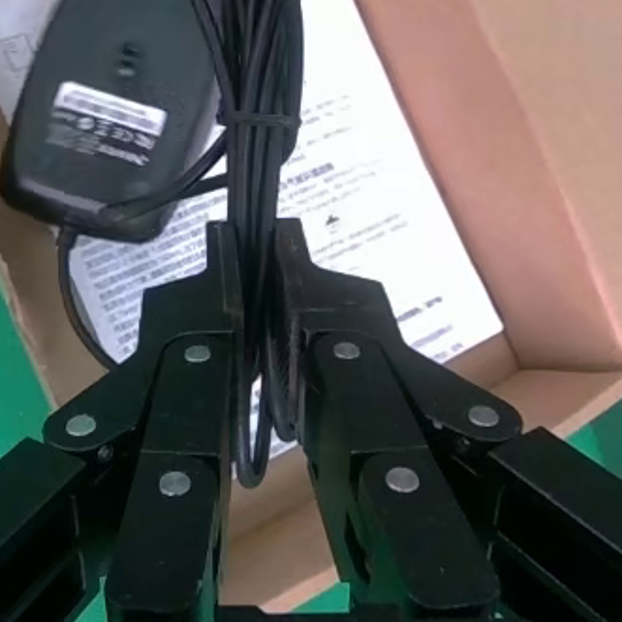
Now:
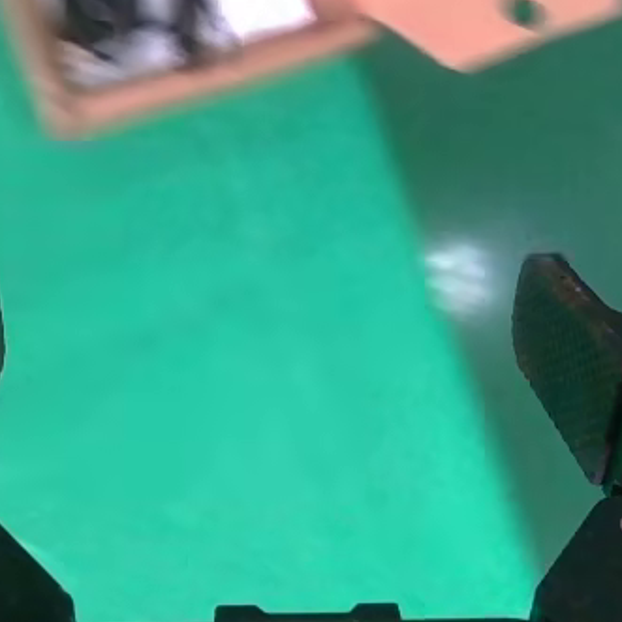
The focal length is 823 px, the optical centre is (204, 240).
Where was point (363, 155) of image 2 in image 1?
hidden
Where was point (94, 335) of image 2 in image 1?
out of view
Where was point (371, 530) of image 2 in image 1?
out of view
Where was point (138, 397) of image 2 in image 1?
out of view
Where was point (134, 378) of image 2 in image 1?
out of view
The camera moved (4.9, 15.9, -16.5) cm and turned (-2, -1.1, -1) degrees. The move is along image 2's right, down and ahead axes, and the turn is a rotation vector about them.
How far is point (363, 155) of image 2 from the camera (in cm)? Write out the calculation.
In image 1: hidden, so can't triangulate
Estimated depth ≈ 49.1 cm
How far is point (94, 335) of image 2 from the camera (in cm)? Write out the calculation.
In image 1: out of view, so can't triangulate
Estimated depth ≈ 42.1 cm
